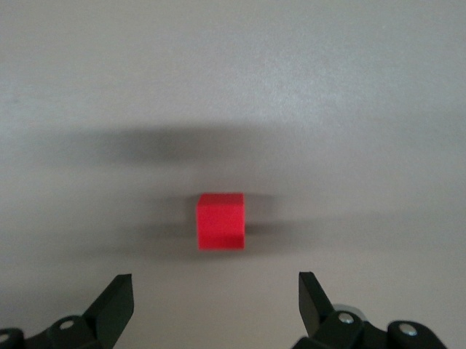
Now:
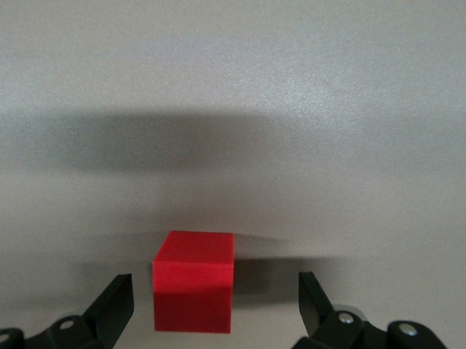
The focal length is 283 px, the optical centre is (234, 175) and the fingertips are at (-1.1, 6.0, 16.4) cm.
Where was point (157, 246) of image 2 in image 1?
[193, 206]
